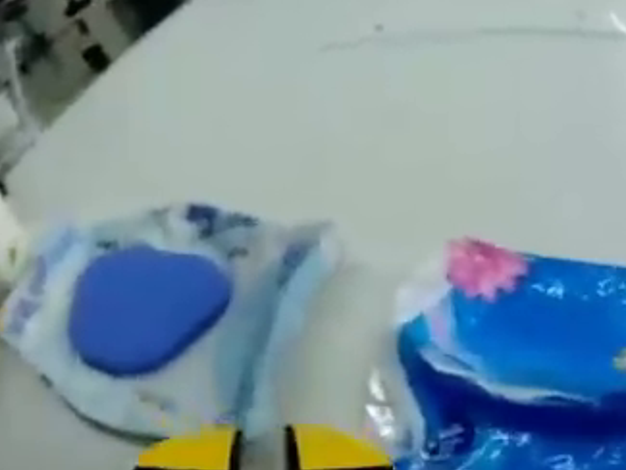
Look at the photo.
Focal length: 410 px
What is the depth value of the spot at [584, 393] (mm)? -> Roughly 92 millimetres from the viewpoint.
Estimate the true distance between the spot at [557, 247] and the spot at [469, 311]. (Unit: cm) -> Just about 5.5 centimetres.
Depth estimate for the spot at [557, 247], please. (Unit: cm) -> 15.2 centimetres or so.
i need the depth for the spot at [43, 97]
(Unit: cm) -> The spot at [43, 97] sits about 338.6 centimetres away.
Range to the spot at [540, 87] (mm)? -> I'd estimate 223 millimetres.
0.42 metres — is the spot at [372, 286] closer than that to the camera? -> Yes.
